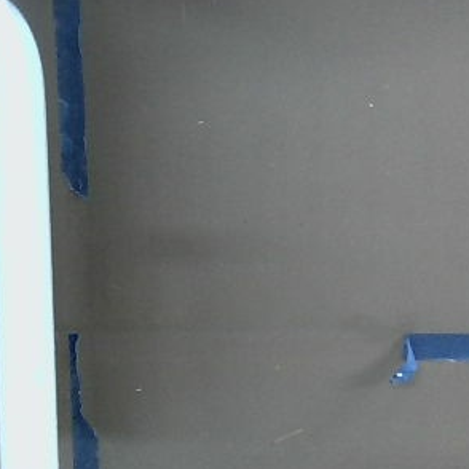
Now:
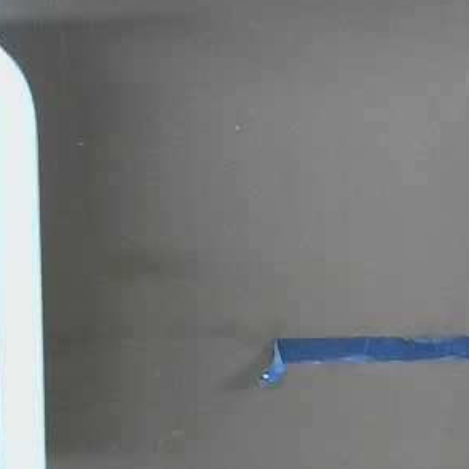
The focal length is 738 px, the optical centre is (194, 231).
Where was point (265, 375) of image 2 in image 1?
[398, 373]
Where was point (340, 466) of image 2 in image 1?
out of view
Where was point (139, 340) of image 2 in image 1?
[259, 332]
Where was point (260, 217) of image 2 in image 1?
[393, 202]
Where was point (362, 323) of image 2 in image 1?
out of view
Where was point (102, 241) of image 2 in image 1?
[221, 226]
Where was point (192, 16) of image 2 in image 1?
out of view
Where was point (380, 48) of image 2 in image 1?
out of view
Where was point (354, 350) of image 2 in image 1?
out of view
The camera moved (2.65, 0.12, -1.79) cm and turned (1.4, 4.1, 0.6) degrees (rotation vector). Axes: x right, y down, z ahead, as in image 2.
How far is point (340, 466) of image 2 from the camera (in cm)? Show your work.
In image 1: out of view, so can't triangulate
Estimated depth ≈ 29.4 cm
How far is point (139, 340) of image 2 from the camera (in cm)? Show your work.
In image 1: (259, 332)
Lens distortion: small
Without the rotation = (259, 332) rotated by (-1.4, -4.1, -0.6) degrees = (207, 350)
Disparity in x = 207 − 139 = 68 px
Pixels from centre = 207 − 194 = 13 px
Depth = (focal length × move right − pixels from centre × move ahead) / disparity = (738 × 2.65 − 13 × (-1.79)) / 68 = (1955.7 − (-23.27)) / 68 = 1978.97 / 68 = 29.1 cm
